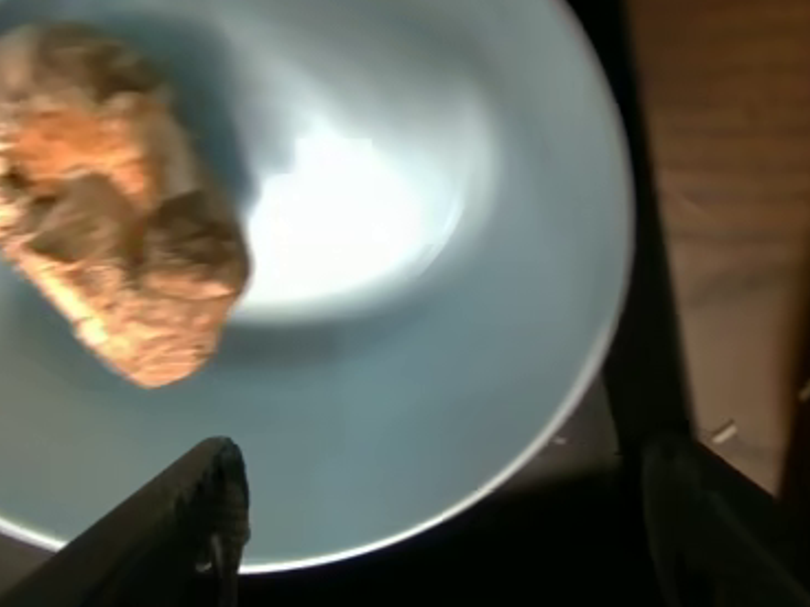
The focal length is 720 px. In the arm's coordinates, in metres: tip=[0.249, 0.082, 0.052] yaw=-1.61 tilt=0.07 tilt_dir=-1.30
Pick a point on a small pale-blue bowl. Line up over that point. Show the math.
Small pale-blue bowl: at (399, 152)
Going straight down, the gripper lands at: (426, 282)
Gap right in the image ≈ -0.005 m
Gap up in the image ≈ 0.025 m
Image right, in the arm's axes = (cos(yaw), sin(yaw)) = (cos(-1.61), sin(-1.61)) = (-0.039, -0.999)
Image up, in the arm's axes = (-sin(yaw), cos(yaw)) = (0.999, -0.039)
Move = gap right × image right + gap up × image up = -0.005 × (-0.039, -0.999) + 0.025 × (0.999, -0.039) = (0.025, 0.004) m
New position = tip + move = (0.249, 0.082) + (0.025, 0.004) = (0.274, 0.086) m
Distance to move = √(0.025² + 0.004²) = 0.025 m
Lined up to begin with (within 0.02 m)? 0.025 ≥ 0.02, so no
